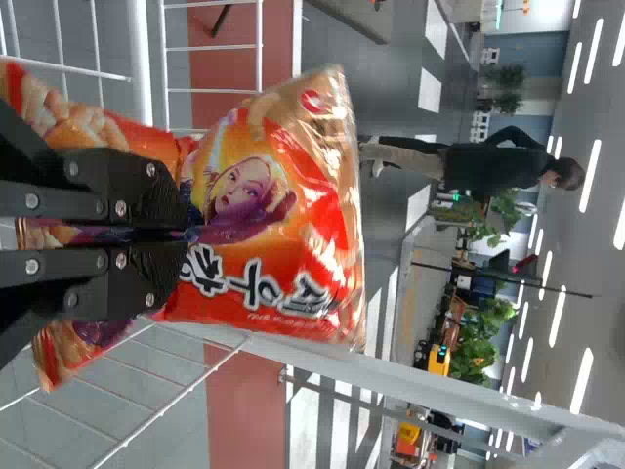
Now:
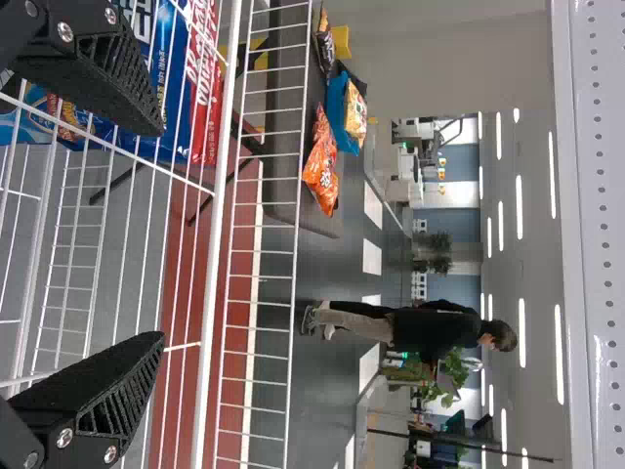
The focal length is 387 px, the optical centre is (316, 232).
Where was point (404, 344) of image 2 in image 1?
[456, 180]
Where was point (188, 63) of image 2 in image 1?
out of view
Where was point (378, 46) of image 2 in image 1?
out of view
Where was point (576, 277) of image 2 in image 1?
out of view
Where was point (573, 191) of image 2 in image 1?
out of view
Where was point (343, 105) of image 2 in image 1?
out of view
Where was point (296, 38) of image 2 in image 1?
out of view
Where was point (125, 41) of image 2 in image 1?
moved
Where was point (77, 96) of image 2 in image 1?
moved
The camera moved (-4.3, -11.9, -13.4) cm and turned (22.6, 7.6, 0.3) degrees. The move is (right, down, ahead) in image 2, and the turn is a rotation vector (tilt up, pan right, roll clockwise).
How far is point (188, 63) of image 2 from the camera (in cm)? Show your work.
Match in image 1: out of view, so can't triangulate
Depth ≈ 41.1 cm
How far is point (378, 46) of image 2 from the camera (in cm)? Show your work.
Match in image 1: out of view, so can't triangulate
Depth ≈ 163.2 cm
